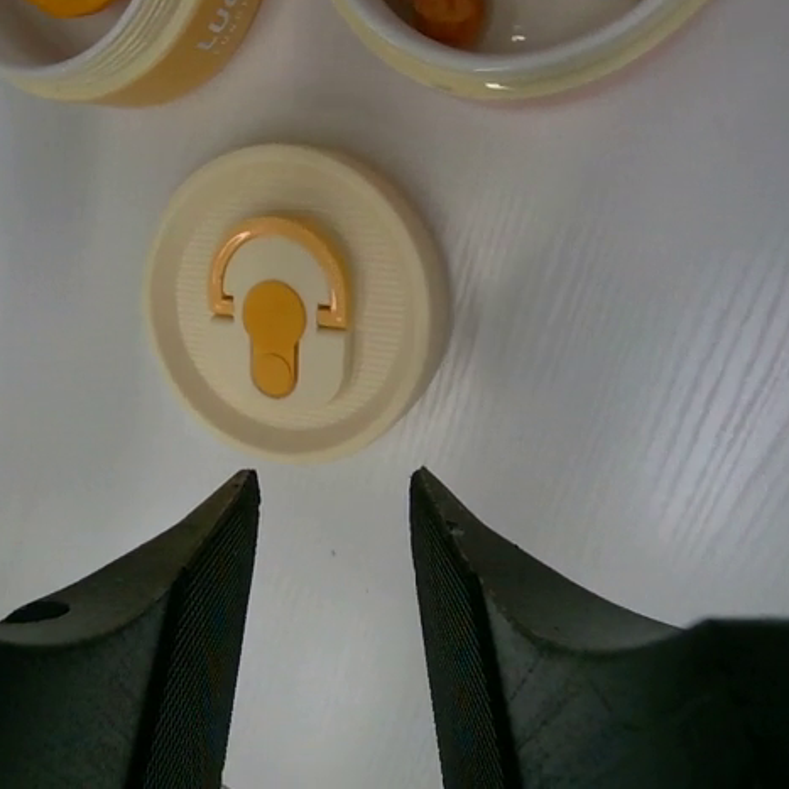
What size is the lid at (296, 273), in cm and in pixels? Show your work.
Physical size: about 11.2 cm
Endpoints: (296, 146), (296, 460)
Size in the image = 460 - 146 = 314 px
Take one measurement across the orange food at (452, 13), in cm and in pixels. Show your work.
Physical size: about 1.9 cm
Endpoints: (416, 13), (485, 13)
Size in the image = 485 - 416 = 69 px
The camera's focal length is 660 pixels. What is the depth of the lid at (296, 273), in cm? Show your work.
Distance = focal length * physical size / size in the image = 660 * 11.2 / 314 = 23.5 cm
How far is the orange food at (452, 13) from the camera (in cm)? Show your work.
Distance = focal length * physical size / size in the image = 660 * 1.9 / 69 = 18.2 cm
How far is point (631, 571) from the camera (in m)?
0.232
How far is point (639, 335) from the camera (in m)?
0.212
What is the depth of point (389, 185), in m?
0.225
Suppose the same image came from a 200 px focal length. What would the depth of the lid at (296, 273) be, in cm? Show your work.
Distance = focal length * physical size / size in the image = 200 * 11.2 / 314 = 7.1 cm
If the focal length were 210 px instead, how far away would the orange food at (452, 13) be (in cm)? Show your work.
Distance = focal length * physical size / size in the image = 210 * 1.9 / 69 = 5.8 cm
